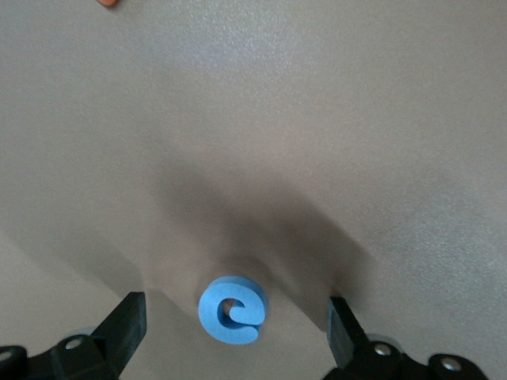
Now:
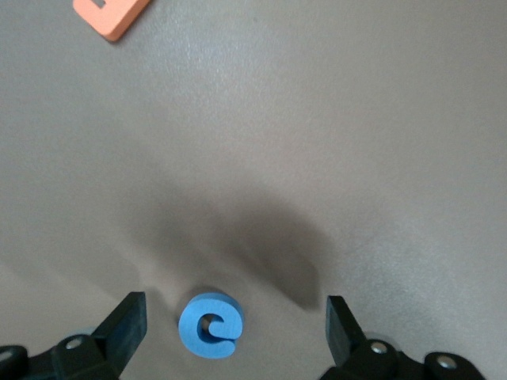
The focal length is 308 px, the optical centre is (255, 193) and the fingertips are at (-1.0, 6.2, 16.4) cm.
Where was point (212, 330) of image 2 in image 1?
[233, 315]
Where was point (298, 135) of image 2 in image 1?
[320, 97]
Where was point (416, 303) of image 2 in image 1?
[468, 290]
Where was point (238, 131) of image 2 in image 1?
[252, 97]
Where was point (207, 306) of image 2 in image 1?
[227, 291]
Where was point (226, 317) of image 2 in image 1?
[247, 302]
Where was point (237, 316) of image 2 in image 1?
[259, 301]
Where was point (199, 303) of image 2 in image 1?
[218, 287]
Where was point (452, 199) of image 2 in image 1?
out of view
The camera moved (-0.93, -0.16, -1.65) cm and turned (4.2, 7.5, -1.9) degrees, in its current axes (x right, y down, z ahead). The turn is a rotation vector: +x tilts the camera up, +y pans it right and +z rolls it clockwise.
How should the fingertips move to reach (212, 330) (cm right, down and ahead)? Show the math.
Match in image 1: (233, 315)
Lens distortion: small
Without the rotation = (233, 315) rotated by (-4.2, -7.5, 1.9) degrees = (186, 343)
Parallax in x = 186 − 212 = -26 px
Pixels from centre = 186 − 255 = -69 px
Depth = (focal length × move right − pixels from centre × move ahead) ÷ parallax = (308 × (-0.93) − (-69) × (-1.65)) ÷ (-26) = (-286.44 − 113.85) ÷ (-26) = -400.29 ÷ (-26) = 15.4 cm
Right of the camera = (x − centre x) × depth ÷ focal length = (212 − 255) × 15.4 ÷ 308 = -2.2 cm
Down from the camera = (y − centre y) × depth ÷ focal length = (330 − 193) × 15.4 ÷ 308 = 6.9 cm
Offset = (right, down, depth) − fingertips = (-2.2, 6.9, 15.4) − (-1.0, 6.2, 16.4) = (-1.2, 0.7, -1.0) cm
Would closing now pinch that exact spot? yes
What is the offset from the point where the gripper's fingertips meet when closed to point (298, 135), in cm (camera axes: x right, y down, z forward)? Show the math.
Match in image 1: (320, 97)
Lens distortion: small
Without the rotation = (320, 97) rotated by (-4.2, -7.5, 1.9) degrees = (281, 124)
Parallax in x = 281 − 298 = -17 px
Pixels from centre = 281 − 255 = 26 px
Depth = (focal length × move right − pixels from centre × move ahead) ÷ parallax = (308 × (-0.93) − 26 × (-1.65)) ÷ (-17) = (-286.44 − (-42.9)) ÷ (-17) = -243.54 ÷ (-17) = 14.3 cm
Right of the camera = (x − centre x) × depth ÷ focal length = (298 − 255) × 14.3 ÷ 308 = 2.0 cm
Down from the camera = (y − centre y) × depth ÷ focal length = (135 − 193) × 14.3 ÷ 308 = -2.7 cm
Offset = (right, down, depth) − fingertips = (2.0, -2.7, 14.3) − (-1.0, 6.2, 16.4) = (3.0, -8.9, -2.1) cm
Would closing now pinch that exact spot? no
